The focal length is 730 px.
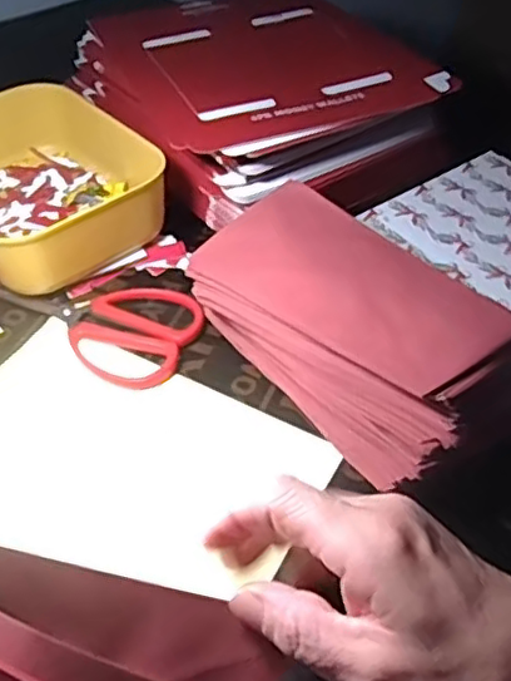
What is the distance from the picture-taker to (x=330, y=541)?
0.267 metres

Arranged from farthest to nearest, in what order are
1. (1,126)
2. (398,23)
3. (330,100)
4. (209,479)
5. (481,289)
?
(398,23) > (1,126) > (330,100) > (481,289) > (209,479)

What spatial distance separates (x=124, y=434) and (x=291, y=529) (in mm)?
186

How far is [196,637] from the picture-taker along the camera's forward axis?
0.277m

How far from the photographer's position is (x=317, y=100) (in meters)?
0.538

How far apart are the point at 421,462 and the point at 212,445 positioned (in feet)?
0.429

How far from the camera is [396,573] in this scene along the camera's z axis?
10.07 inches

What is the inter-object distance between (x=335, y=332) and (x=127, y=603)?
16.9 centimetres

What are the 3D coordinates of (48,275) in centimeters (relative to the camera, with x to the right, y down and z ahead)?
(-13.7, -4.3, 49.0)

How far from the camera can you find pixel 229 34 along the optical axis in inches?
24.48

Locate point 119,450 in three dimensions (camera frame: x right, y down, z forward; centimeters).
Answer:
(-7.9, 6.4, 43.3)

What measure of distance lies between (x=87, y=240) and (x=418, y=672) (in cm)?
34.7

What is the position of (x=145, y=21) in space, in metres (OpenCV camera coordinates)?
(-0.098, -0.285, 0.649)

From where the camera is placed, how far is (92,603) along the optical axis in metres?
0.266

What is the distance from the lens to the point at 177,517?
0.413 metres

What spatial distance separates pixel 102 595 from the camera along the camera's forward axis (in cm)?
26.9

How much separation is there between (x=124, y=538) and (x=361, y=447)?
13.8 centimetres

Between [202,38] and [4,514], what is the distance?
419 millimetres

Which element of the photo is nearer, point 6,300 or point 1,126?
point 6,300

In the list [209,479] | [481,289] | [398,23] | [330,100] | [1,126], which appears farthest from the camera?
[398,23]

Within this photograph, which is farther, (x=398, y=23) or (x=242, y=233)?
(x=398, y=23)

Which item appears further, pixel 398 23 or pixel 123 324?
pixel 398 23

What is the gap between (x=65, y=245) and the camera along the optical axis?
490mm
